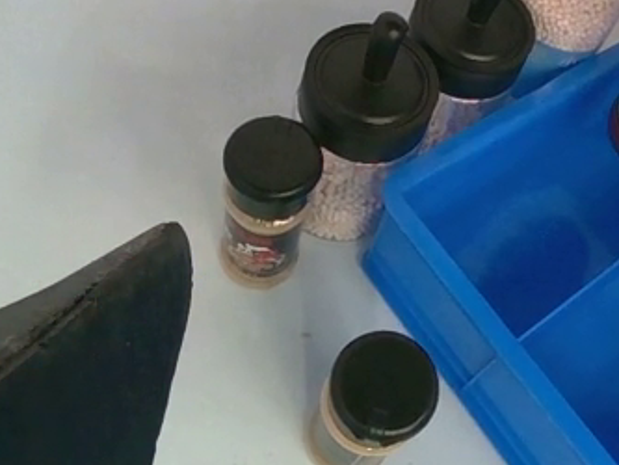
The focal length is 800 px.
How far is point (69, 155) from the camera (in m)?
0.422
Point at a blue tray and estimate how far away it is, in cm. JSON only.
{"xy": [521, 205], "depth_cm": 46.4}
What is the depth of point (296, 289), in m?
0.413
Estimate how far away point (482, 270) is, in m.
0.437
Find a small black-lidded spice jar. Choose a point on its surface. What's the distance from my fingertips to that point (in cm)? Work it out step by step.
Where the fingertips would meet: pixel (409, 242), depth ≈ 14.9 cm
Small black-lidded spice jar: pixel (268, 153), depth ≈ 33.1 cm
Forward = object depth − fingertip depth = 33.1 − 14.9 = 18.2 cm
Right of the fingertips ≈ -6.0 cm
Down from the fingertips ≈ -1.5 cm
Distance = √(forward² + right² + down²) = √(18.2² + (-6.0)² + (-1.5)²) = 19.2 cm
